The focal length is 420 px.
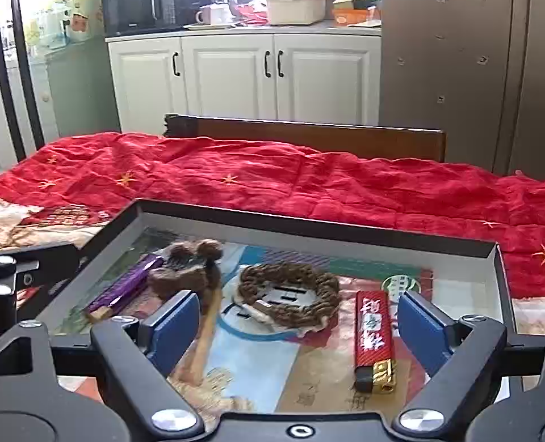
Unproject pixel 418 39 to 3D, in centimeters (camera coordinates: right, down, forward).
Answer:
(42.9, -53.7, 111.6)

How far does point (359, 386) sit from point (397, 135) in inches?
16.94

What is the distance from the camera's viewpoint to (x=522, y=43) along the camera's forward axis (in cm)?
100.2

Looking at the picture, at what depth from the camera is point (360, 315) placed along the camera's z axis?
27.5 centimetres

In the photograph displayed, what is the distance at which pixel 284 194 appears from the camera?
0.448 metres

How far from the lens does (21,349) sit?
0.077 meters

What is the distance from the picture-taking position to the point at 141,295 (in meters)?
0.321

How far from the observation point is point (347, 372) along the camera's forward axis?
0.250 metres

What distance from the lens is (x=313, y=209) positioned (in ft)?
1.373

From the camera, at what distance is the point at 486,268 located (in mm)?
295

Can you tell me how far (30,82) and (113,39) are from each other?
19.23 inches

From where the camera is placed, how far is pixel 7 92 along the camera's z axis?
1.522 meters

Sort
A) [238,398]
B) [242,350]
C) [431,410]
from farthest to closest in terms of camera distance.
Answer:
[242,350]
[238,398]
[431,410]

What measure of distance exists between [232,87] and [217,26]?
0.934ft

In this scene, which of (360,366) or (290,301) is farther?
(290,301)

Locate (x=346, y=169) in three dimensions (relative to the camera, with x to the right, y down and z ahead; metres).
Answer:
(0.086, -0.061, 0.490)

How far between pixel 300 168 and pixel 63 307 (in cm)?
30.3

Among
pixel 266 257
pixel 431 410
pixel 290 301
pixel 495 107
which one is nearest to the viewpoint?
pixel 431 410

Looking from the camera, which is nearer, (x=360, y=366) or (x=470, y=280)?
(x=360, y=366)

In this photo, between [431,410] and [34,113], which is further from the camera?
[34,113]

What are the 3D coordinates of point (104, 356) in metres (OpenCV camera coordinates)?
(-0.034, 0.027, 0.076)

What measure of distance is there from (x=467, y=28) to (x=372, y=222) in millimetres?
975

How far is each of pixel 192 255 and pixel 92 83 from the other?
210.5 cm
